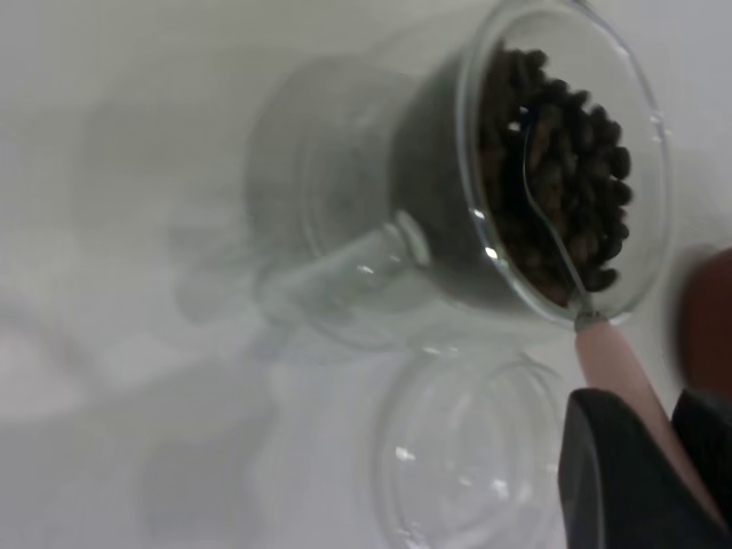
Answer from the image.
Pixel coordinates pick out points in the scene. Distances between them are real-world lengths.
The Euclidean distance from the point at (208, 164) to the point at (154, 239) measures 0.028m.
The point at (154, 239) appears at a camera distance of 0.190m.
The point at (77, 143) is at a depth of 0.180m.
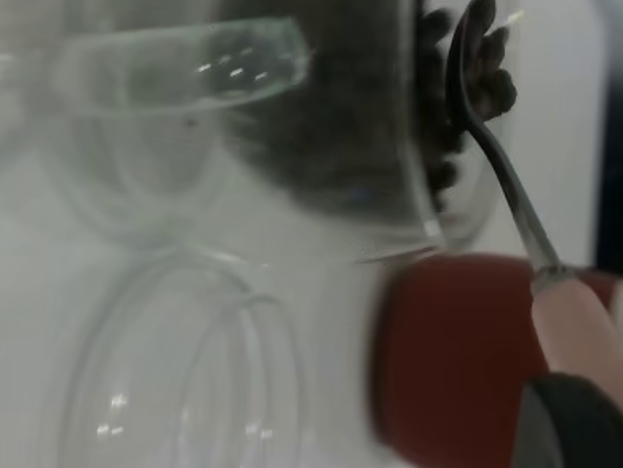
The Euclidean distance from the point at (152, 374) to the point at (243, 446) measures 0.060m.
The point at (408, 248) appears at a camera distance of 0.216m.
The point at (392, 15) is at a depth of 0.179m.
